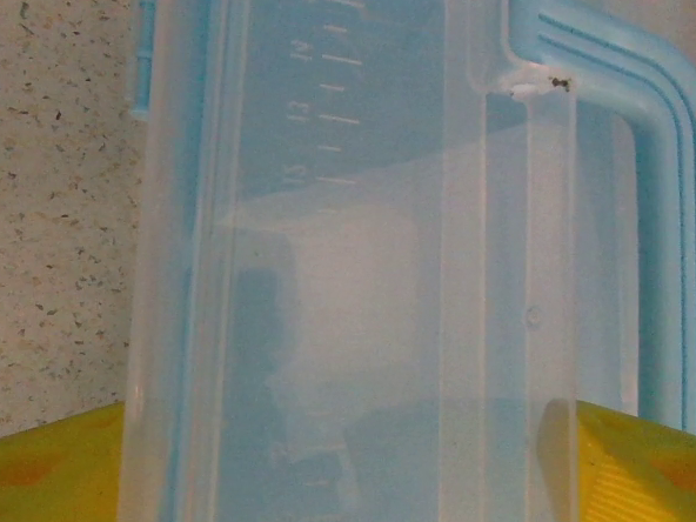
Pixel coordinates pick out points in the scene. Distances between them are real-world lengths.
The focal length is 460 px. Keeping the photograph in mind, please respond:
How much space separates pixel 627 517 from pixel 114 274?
169 mm

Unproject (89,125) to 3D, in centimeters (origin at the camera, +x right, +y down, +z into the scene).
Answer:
(-9.8, -5.2, 17.2)

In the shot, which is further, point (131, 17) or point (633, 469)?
point (131, 17)

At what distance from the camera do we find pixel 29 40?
16.6 centimetres

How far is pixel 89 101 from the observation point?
172 millimetres

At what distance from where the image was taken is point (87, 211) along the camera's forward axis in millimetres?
169

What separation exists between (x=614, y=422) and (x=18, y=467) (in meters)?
0.10

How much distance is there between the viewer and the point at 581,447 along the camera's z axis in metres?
0.08

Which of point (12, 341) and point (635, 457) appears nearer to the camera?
point (635, 457)

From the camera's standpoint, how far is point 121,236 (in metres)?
0.17

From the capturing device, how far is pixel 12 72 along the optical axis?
6.40 inches

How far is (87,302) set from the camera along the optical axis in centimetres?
16.7

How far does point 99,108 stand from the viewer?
0.568 ft

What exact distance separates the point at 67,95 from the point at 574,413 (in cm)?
19.2

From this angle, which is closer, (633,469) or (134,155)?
(633,469)

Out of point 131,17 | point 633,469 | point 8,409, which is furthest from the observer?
point 131,17

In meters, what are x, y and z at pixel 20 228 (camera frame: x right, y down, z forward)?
(-0.117, -0.012, 0.160)

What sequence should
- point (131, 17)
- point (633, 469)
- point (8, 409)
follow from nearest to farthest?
point (633, 469) → point (8, 409) → point (131, 17)

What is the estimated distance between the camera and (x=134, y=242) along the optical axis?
0.17m

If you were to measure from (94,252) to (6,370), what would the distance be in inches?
1.94

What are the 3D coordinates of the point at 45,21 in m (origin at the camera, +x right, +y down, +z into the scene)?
(-0.113, -0.089, 0.168)

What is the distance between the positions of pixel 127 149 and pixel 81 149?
0.052 feet
